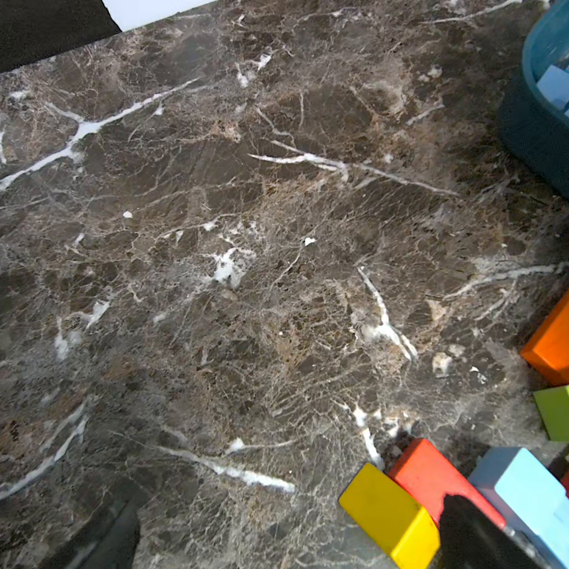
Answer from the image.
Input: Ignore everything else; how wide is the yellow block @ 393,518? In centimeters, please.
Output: roughly 2.9 cm
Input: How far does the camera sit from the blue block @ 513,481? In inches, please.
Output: Somewhere near 7.5 in.
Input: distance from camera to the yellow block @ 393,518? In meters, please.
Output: Somewhere near 0.188 m.
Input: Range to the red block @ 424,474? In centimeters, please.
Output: I'd estimate 20.3 cm.
